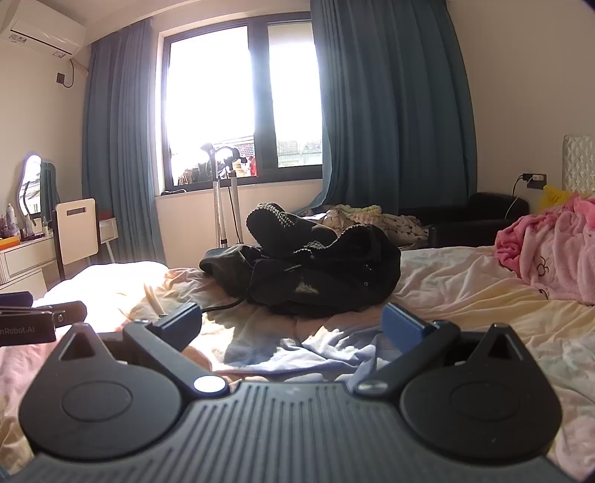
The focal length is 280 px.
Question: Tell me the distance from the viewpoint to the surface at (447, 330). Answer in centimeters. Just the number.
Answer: 7.8

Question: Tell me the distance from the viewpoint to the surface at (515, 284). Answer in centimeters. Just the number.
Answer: 50.9

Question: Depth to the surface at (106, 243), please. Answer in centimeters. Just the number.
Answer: 171.3

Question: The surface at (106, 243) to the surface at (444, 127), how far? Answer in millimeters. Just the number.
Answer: 2595

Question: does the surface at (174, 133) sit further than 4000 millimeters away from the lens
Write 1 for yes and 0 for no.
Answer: 0

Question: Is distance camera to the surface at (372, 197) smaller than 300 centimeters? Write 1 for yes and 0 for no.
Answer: 1

